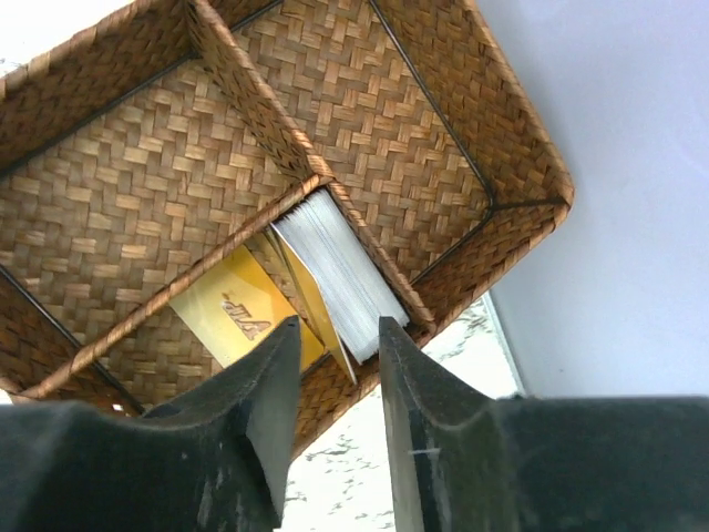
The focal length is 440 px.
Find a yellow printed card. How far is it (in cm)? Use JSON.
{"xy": [235, 305], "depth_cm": 25.9}
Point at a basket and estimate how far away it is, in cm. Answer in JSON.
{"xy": [173, 128], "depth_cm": 24.4}
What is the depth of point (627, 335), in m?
0.256
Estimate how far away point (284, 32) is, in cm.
25.7
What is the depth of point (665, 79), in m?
0.173
